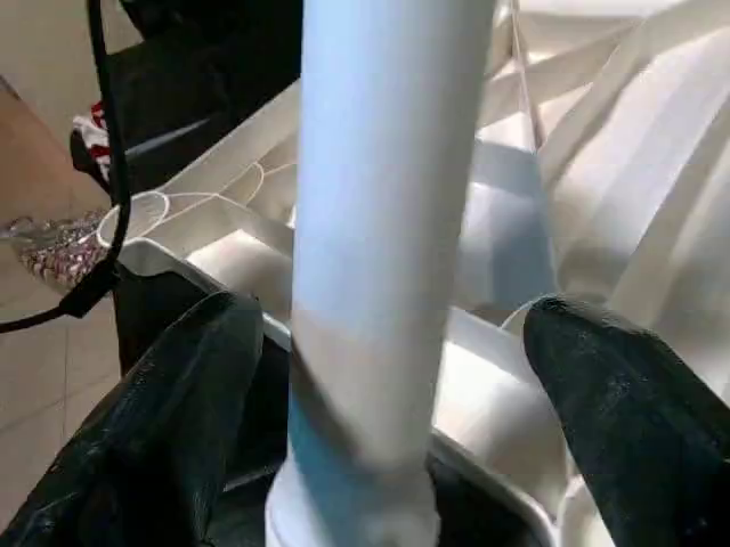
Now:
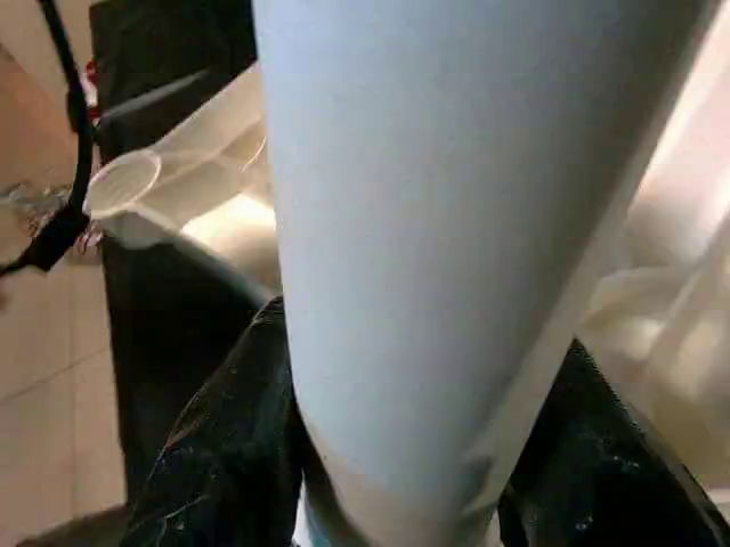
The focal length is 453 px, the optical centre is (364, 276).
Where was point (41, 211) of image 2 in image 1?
[40, 245]
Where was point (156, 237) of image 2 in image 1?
[163, 266]
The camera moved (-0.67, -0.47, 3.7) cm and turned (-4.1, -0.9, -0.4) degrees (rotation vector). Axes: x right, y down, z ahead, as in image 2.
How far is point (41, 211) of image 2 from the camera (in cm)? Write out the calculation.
Same point in image 1: (40, 245)
Lens distortion: small
Corrected for the turn = (40, 245) rotated by (4.1, 0.9, 0.4) degrees = (49, 211)
Parallax in x = 49 - 41 = 8 px, too small to triangulate
Depth by eye ≈ 128.2 cm
